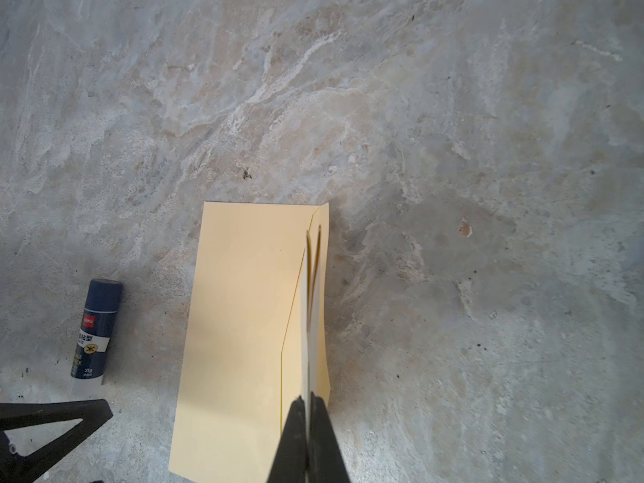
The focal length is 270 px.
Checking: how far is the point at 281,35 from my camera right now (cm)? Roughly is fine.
approximately 25 cm
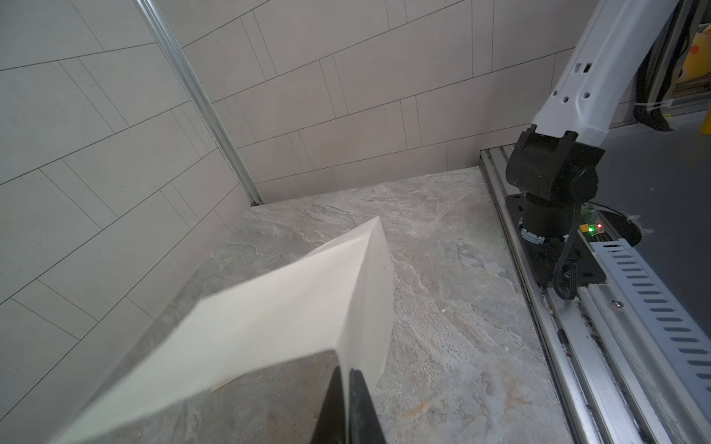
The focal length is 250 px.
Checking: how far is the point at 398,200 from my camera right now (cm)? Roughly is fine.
approximately 60 cm
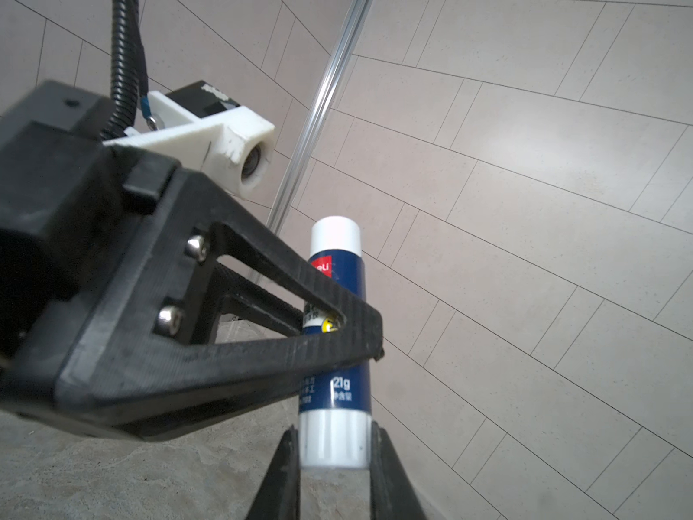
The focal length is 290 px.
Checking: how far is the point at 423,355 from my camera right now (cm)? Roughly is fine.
approximately 60 cm
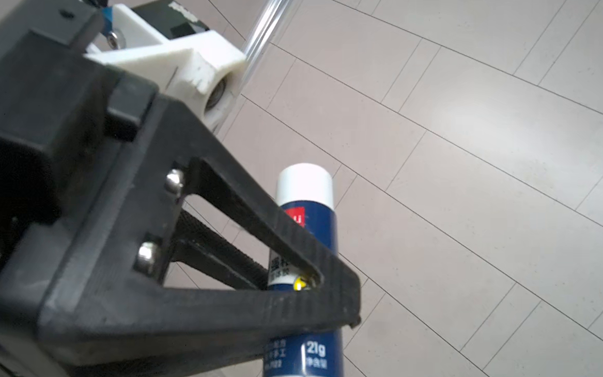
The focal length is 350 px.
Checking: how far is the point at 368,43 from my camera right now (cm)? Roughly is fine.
approximately 72 cm
